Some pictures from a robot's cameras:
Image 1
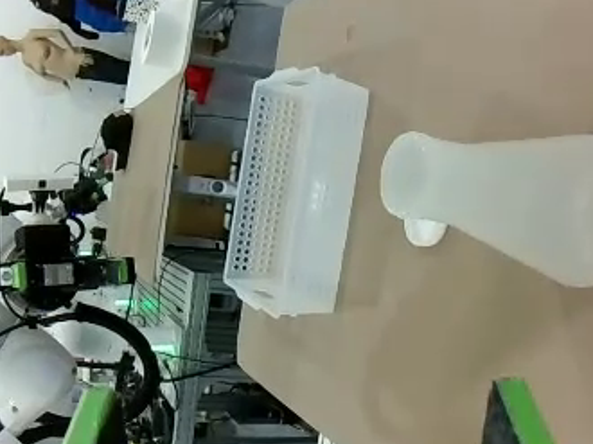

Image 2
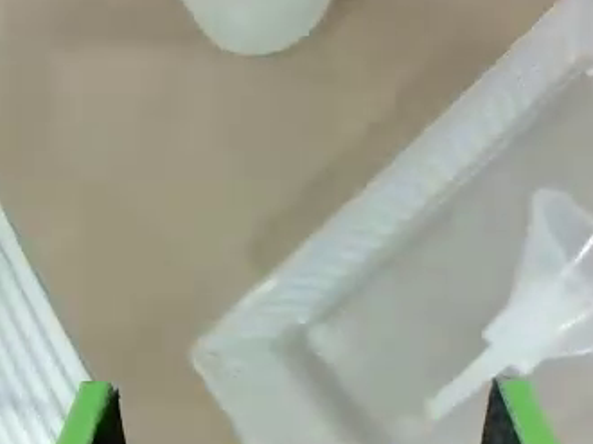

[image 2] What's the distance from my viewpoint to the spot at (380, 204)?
1.1 feet
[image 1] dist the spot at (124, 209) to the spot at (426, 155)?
6.9 feet
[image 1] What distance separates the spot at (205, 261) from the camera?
7.3 feet
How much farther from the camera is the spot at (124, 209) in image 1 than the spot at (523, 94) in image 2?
6.5 feet
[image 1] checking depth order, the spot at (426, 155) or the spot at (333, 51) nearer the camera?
the spot at (426, 155)
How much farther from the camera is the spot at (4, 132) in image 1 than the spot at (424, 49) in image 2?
13.0 feet
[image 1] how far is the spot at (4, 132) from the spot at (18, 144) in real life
0.5 feet
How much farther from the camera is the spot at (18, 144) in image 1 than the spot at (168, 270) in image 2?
13.1 feet
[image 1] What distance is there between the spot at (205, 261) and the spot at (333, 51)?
4.8 feet
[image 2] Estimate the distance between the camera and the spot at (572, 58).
1.1 feet
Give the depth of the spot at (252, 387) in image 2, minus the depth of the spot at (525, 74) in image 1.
-0.5 feet
